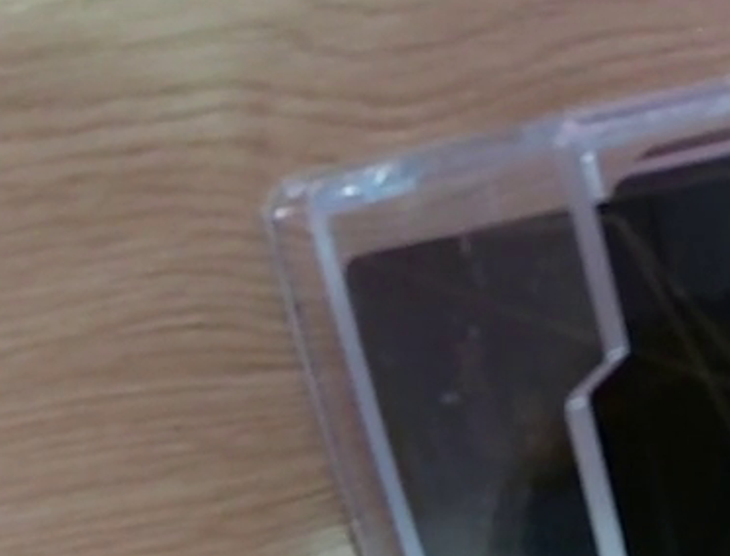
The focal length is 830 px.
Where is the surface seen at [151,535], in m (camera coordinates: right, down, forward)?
(-0.030, 0.035, 0.104)

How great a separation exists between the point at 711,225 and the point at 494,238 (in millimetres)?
25

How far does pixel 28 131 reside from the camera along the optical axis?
0.325 feet

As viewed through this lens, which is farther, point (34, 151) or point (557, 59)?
point (557, 59)

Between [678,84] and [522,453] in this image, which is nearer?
[522,453]

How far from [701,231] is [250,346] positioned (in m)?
0.061

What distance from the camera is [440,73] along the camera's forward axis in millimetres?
120

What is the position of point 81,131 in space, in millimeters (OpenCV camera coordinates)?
(-38, -18, 102)

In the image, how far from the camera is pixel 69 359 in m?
0.101

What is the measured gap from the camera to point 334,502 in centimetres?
11.4

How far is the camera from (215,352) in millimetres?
108

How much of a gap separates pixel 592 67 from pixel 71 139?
0.083 metres

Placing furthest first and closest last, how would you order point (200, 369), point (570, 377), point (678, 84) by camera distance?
1. point (678, 84)
2. point (200, 369)
3. point (570, 377)

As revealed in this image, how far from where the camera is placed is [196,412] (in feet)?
0.351

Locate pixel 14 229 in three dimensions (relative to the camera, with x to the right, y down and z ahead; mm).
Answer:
(-46, -6, 99)

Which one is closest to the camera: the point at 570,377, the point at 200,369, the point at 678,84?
the point at 570,377

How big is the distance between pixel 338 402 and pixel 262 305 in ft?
0.056

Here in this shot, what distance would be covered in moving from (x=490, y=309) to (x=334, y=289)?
26mm

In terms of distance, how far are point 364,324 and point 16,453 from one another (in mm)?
50

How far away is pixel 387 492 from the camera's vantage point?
11.2cm

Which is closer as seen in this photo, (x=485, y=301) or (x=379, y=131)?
(x=485, y=301)

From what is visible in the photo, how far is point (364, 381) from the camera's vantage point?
0.112 m

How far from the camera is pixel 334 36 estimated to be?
0.374ft
